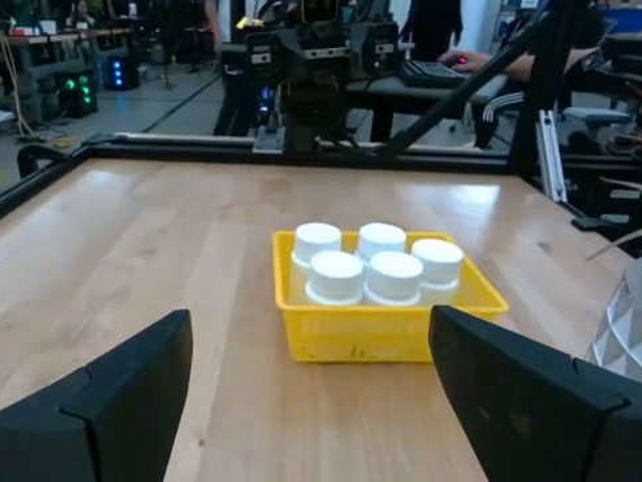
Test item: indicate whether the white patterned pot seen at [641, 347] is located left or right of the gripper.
right
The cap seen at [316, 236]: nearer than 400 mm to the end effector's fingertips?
yes
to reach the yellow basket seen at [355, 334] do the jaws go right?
yes
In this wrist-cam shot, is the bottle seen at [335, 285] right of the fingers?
yes
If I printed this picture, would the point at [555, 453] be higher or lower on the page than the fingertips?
lower
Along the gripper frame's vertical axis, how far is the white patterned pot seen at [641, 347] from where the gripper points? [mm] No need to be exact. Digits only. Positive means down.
38
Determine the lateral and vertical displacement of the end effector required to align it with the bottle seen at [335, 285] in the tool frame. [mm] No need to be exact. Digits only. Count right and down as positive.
34, 69
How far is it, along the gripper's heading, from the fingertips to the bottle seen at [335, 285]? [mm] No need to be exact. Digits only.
167
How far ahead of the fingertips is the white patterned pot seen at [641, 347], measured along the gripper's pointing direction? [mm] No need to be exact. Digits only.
46
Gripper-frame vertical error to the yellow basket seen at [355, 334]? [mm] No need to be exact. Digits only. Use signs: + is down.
104
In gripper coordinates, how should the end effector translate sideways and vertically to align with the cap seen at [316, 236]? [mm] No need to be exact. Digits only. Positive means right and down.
26, 52
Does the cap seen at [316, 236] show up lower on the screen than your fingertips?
no
